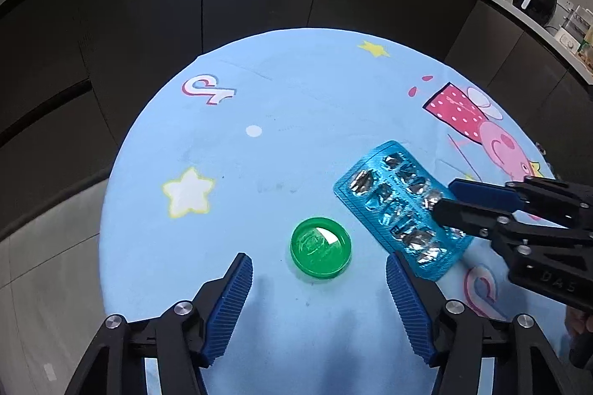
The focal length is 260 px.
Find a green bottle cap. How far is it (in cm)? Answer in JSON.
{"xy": [321, 246], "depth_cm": 15.6}
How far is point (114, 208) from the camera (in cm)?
13.5
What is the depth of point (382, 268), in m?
0.161
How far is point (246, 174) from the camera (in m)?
0.175
